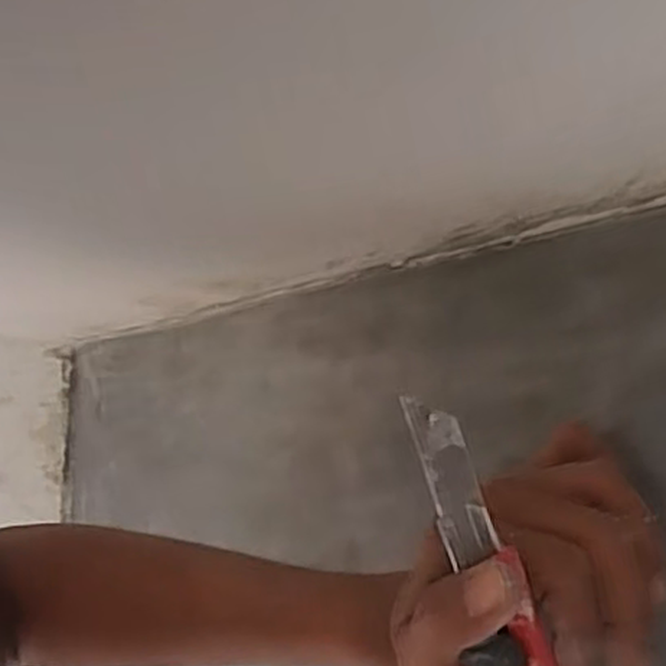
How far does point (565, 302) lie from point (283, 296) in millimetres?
272

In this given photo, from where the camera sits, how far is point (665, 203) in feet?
0.975

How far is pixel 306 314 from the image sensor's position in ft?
1.792

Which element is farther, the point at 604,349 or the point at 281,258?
the point at 281,258

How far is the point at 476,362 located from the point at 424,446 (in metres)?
0.135

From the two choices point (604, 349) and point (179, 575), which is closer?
point (604, 349)

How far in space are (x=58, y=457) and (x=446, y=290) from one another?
816 mm

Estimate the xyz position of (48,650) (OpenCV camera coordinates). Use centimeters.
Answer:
(-14.4, 16.1, 42.9)

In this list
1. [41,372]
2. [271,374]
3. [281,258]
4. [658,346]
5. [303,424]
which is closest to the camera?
[658,346]

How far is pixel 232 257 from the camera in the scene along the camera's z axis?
1.578 ft

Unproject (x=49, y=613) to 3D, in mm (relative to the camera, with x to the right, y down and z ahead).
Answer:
(-143, 142, 431)

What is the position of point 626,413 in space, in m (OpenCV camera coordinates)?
(0.108, 0.030, 0.307)

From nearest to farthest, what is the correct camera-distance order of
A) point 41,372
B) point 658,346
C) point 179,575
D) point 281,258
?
point 658,346
point 179,575
point 281,258
point 41,372

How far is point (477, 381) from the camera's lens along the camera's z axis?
388 millimetres

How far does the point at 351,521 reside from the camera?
47.5 centimetres

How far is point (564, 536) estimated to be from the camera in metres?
0.270

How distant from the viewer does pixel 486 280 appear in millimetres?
392

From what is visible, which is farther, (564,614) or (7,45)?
(7,45)

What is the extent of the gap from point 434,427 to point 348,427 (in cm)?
23.6

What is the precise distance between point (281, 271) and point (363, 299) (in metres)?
0.049

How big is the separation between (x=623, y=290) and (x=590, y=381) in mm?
38

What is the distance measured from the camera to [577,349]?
0.332 m

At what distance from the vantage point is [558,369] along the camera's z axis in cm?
34.1
